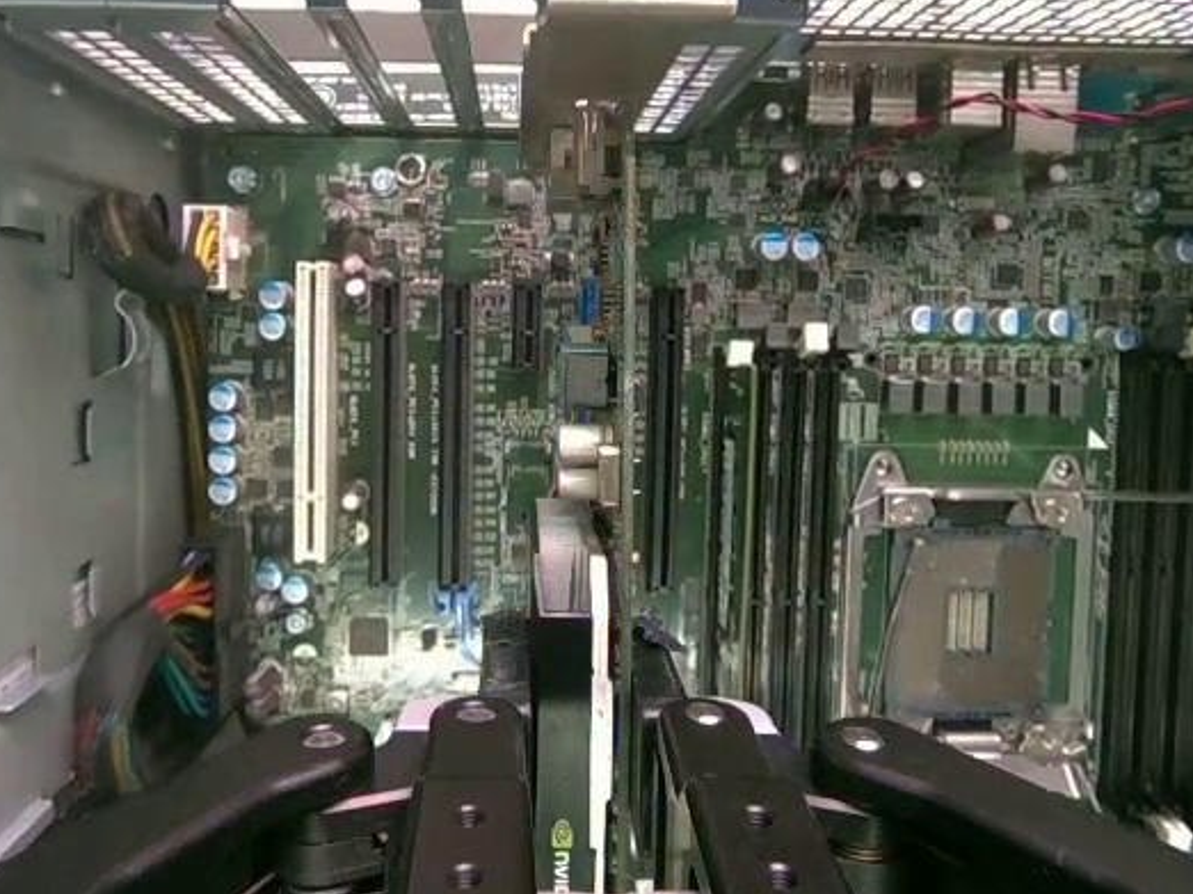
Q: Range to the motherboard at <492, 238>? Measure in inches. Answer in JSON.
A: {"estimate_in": 10.5}
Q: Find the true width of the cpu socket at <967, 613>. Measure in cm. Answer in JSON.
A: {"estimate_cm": 7.6}
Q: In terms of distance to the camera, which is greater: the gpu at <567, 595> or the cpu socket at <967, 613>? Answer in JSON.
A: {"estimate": "cpu socket"}
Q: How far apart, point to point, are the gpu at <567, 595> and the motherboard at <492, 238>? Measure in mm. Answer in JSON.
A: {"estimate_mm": 151}
